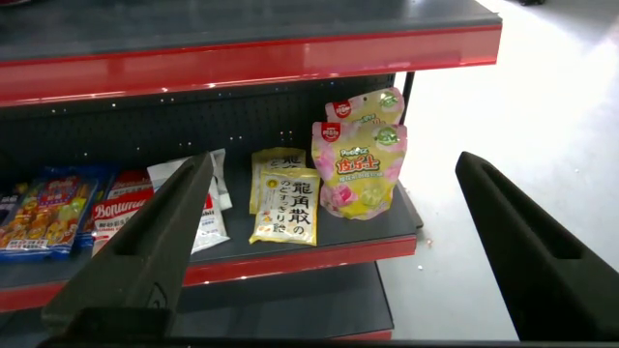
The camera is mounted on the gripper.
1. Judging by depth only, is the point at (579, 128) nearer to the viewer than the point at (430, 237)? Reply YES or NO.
NO
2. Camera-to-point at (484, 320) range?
43.6 in
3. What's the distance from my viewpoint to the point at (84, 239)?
25.5 in
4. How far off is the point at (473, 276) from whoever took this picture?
47.4 in
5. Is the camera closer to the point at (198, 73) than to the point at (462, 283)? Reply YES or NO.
YES
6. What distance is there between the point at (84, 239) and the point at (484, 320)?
47.9 in
